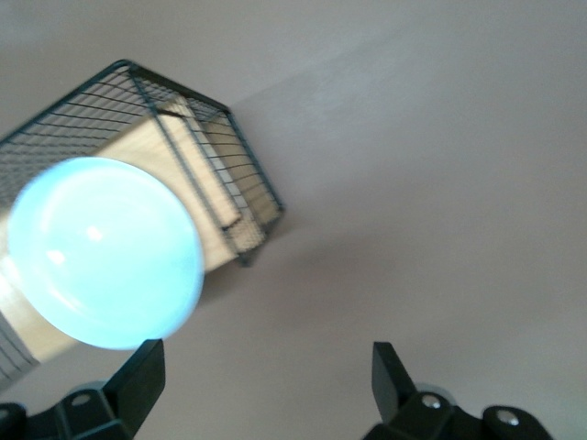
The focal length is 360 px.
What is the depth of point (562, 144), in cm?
41.8
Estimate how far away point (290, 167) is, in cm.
45.6
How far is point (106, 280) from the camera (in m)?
0.310
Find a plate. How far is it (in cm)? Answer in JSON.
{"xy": [102, 252], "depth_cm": 30.6}
